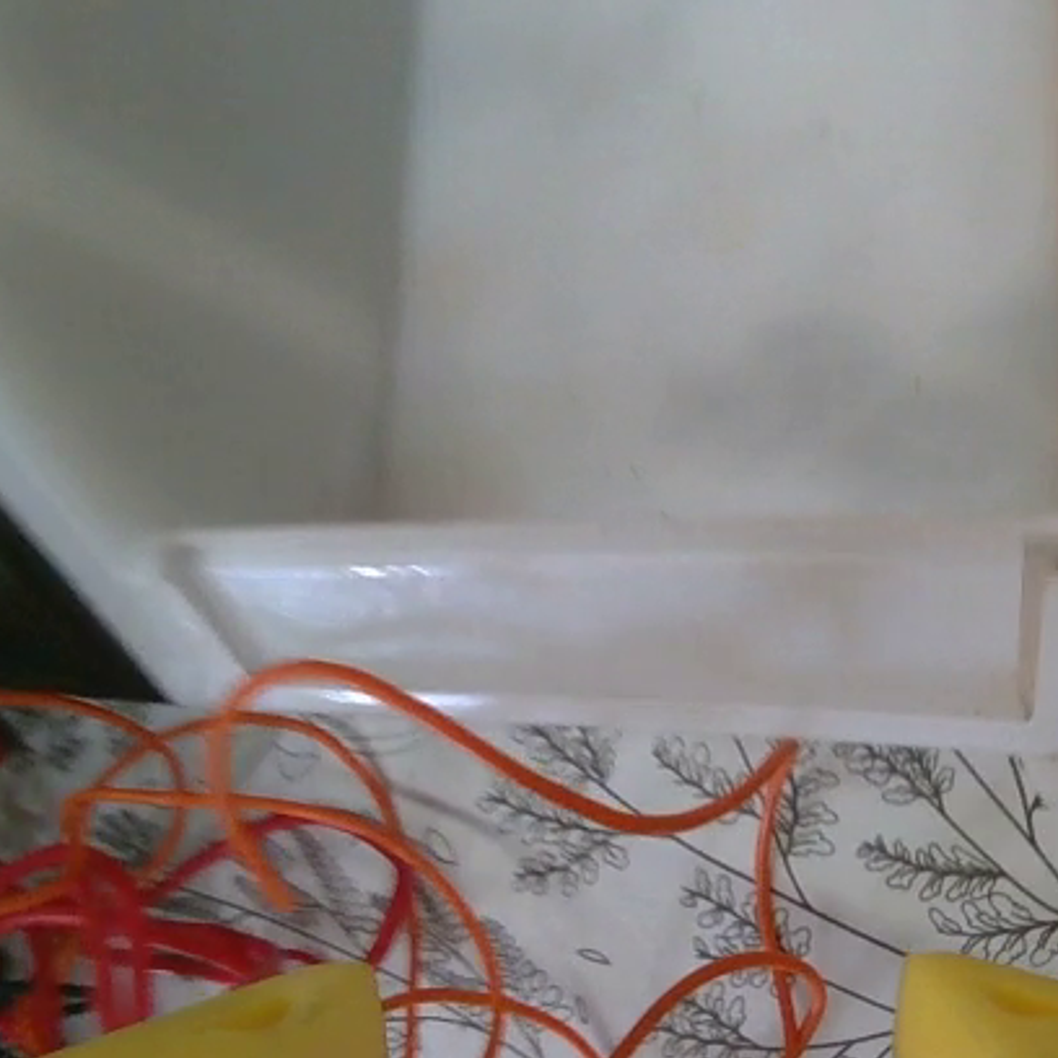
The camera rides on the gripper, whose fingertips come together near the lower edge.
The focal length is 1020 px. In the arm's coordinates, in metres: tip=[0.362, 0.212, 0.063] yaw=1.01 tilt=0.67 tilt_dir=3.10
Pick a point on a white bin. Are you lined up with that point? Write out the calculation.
White bin: pixel (698, 338)
Spot straight below the gripper: (764, 926)
Offset right in the image: about -0.006 m
Offset up in the image: about 0.083 m
Image right, in the arm's axes = (cos(yaw), sin(yaw)) = (cos(1.01), sin(1.01)) = (0.532, 0.847)
Image up, in the arm's axes = (-sin(yaw), cos(yaw)) = (-0.847, 0.532)
Move = offset right * image right + offset up * image up = -0.006 * (0.532, 0.847) + 0.083 * (-0.847, 0.532) = (-0.073, 0.039) m
New position = tip + move = (0.362, 0.212) + (-0.073, 0.039) = (0.289, 0.251) m
Length of the move = sqrt((-0.073)^2 + 0.039^2) = 0.083 m
Lined up (within 0.02 m)? 0.083 >= 0.02, so no
